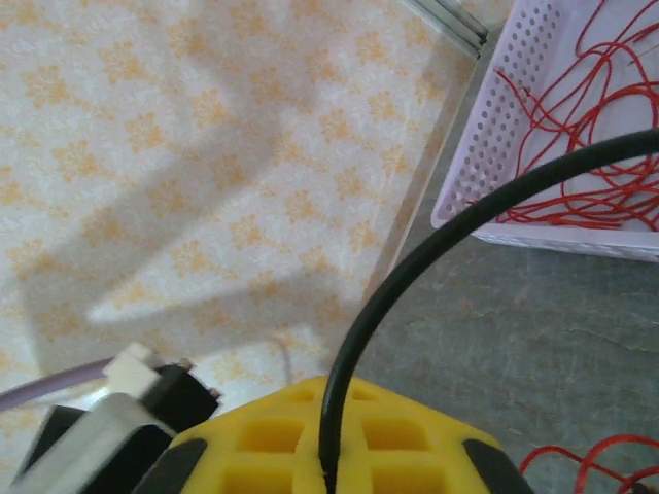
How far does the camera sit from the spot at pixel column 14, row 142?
The spot at pixel column 14, row 142 sits about 50.1 cm away.
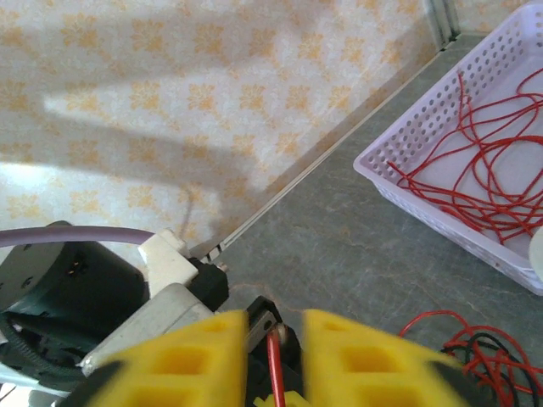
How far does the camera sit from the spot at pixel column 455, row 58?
The spot at pixel column 455, row 58 sits about 60.0 cm away.
